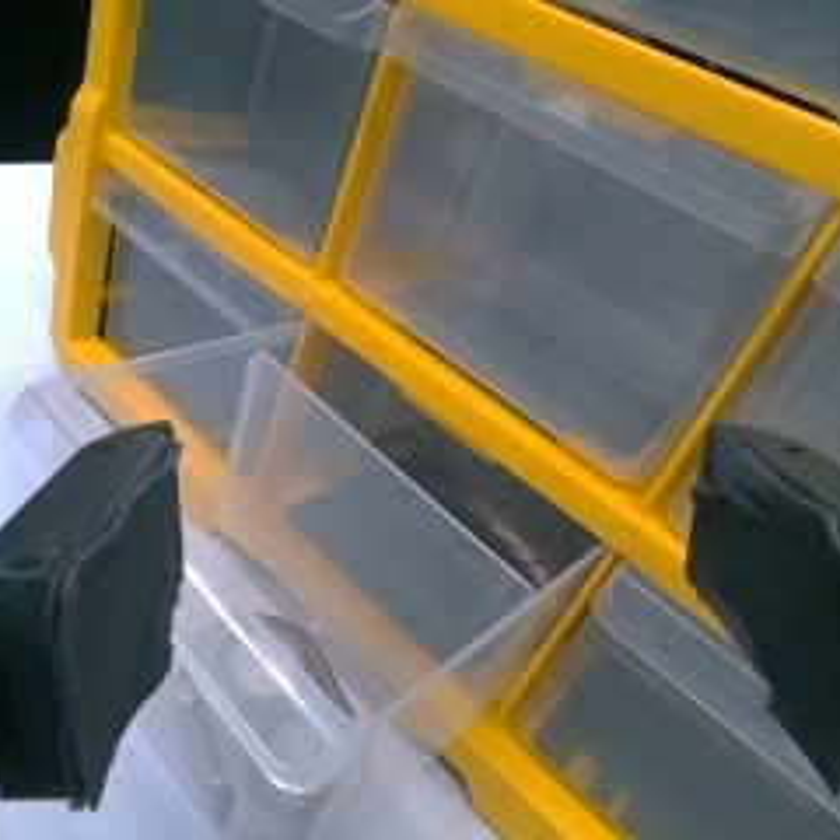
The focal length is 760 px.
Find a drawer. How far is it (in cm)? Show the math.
Position in the image: (579, 246)
Opposite edges: (485, 384), (616, 101)
Span in pixels = √((616 − 485)² + (384 − 101)²) = 312 px
Real span ≈ 8.0 cm
Distance from the camera = focal length × real span ÷ span in pixels = 760 × 8.0 ÷ 312 = 19.5 cm
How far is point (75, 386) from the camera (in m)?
0.193
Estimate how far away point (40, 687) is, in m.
0.067
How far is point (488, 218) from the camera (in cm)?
20.4
